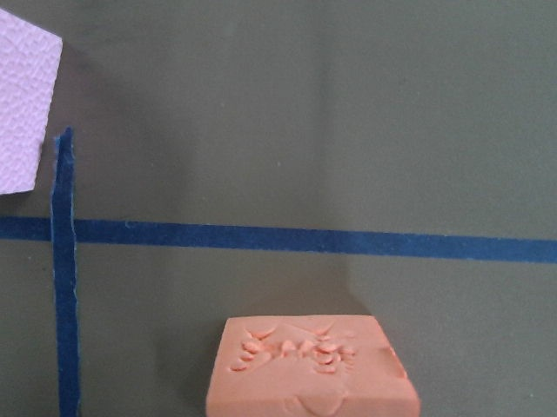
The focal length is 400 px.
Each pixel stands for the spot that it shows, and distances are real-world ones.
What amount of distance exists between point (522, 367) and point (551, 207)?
0.229 feet

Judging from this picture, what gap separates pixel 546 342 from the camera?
172 millimetres

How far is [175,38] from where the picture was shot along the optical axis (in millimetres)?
154

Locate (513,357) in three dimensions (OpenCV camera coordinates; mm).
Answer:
(101, 63, 173)

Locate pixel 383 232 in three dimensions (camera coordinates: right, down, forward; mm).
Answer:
(43, 9, 165)

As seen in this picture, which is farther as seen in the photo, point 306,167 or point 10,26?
point 306,167

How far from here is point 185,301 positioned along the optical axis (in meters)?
0.168

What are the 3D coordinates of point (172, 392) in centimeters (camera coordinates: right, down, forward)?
(-4.5, 7.8, 17.3)

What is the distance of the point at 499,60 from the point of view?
156 mm

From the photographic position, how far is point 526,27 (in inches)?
6.06

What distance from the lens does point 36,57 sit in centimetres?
13.9

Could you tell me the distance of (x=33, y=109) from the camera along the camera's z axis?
0.478ft

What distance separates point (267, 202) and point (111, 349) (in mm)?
91

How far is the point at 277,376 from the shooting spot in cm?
12.3

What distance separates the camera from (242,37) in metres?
0.154

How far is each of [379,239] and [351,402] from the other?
0.071 metres

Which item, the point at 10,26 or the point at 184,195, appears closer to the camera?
the point at 10,26

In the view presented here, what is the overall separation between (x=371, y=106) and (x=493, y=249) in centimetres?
7.8

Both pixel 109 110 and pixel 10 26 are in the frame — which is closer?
pixel 10 26

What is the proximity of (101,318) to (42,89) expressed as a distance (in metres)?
0.093

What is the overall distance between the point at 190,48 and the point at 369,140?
78 mm
